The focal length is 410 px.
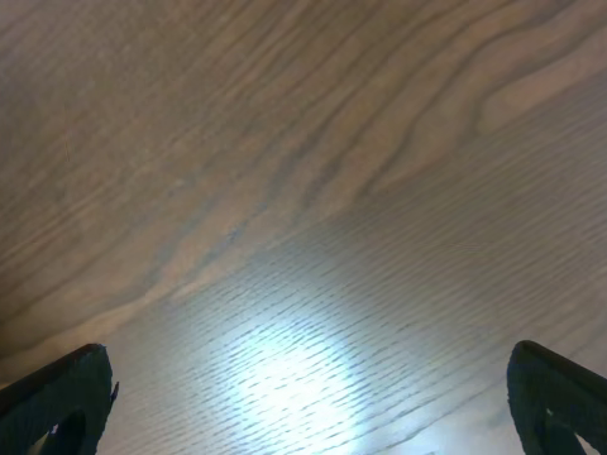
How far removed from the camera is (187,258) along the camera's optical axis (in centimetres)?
27.2

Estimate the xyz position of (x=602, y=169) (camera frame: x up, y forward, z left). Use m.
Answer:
(0.033, 0.230, -0.169)

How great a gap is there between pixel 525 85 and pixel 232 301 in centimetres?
22.0

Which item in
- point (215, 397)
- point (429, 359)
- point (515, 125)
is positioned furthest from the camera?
point (215, 397)

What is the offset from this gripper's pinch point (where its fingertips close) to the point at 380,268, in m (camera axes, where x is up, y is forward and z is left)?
(0.009, 0.164, -0.048)

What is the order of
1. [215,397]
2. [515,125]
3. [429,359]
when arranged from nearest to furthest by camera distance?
[515,125] < [429,359] < [215,397]

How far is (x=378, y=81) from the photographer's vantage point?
0.765 ft

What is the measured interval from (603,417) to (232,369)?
10.05 inches

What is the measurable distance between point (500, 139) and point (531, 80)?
0.035 metres

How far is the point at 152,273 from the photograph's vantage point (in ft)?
0.912

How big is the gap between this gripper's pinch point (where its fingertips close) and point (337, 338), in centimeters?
18.4

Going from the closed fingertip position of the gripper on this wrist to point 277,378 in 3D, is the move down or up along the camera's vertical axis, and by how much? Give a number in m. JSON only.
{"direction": "down", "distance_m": 0.071}

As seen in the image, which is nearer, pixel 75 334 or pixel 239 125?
pixel 239 125

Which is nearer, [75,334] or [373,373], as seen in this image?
[373,373]

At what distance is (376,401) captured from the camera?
0.280m

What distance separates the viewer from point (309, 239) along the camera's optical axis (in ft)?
0.852

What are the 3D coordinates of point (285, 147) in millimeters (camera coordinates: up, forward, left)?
(49, 248, 11)

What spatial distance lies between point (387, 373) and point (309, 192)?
0.132m

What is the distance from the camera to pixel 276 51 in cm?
23.6

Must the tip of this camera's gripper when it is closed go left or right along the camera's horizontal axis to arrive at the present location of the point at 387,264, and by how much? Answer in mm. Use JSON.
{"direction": "right", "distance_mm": 53}

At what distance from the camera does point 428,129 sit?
9.30 inches

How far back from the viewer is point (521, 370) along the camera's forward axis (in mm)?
87

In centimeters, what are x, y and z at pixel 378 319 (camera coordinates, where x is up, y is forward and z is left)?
(-5.9, 26.6, -4.9)

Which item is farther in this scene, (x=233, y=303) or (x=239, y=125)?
(x=233, y=303)

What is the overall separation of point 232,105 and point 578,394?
0.223 meters

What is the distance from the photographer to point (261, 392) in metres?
0.289

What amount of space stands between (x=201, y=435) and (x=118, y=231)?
0.531ft
